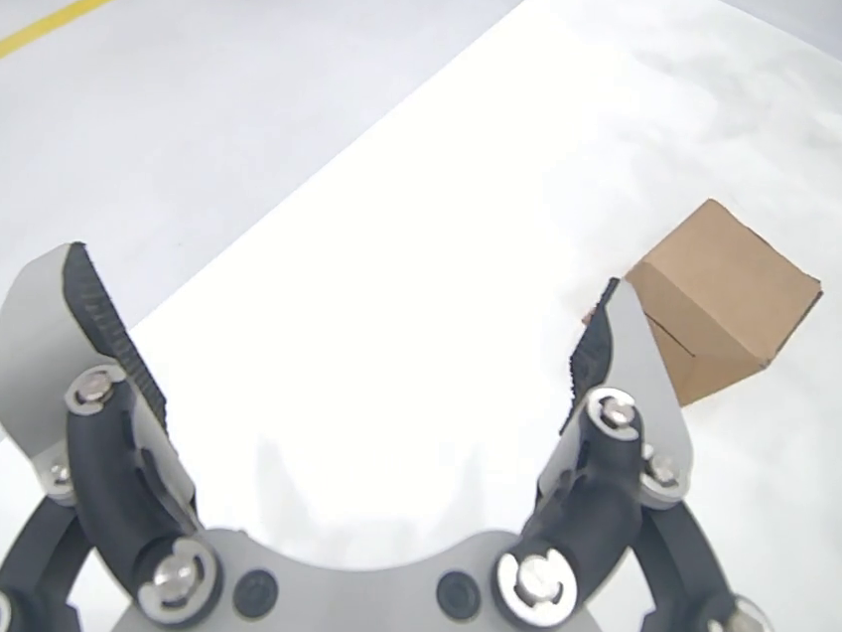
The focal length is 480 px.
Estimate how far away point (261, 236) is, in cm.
35.3
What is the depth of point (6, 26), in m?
1.51
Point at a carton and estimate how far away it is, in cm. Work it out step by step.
Pixel: (724, 295)
Edge pixels: (658, 242), (768, 364)
Size in pixels = sqrt((768 - 658)**2 + (364 - 242)**2) = 164 px
Actual size ~ 8.3 cm
Distance from the camera = focal length * actual size / size in pixels = 480 * 8.3 / 164 = 24.3 cm
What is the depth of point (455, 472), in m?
0.27
